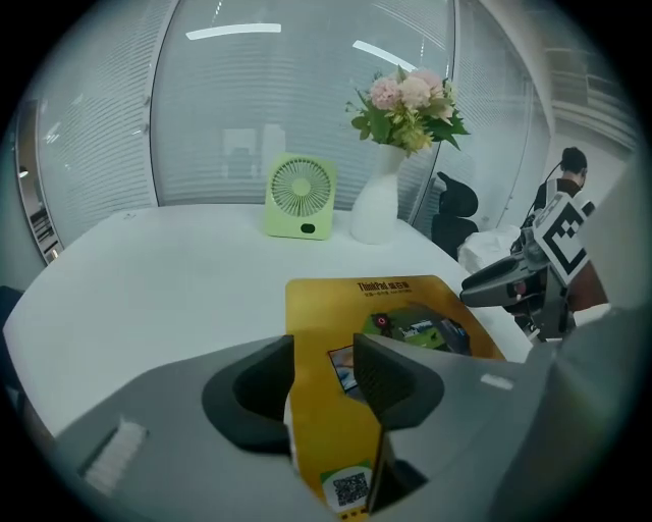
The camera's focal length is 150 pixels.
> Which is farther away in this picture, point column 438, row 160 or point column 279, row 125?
point column 438, row 160
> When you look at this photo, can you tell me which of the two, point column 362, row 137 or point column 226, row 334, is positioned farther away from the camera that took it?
point column 362, row 137
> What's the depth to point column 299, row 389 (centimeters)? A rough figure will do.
roughly 10 centimeters
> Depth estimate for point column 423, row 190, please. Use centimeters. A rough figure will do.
roughly 59 centimeters
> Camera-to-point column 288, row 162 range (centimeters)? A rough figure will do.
roughly 26 centimeters
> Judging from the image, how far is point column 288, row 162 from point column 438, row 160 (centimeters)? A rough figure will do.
roughly 66 centimeters
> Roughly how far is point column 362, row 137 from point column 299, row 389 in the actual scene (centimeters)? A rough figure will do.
roughly 39 centimeters
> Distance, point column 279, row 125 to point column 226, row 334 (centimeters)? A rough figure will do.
roughly 53 centimeters
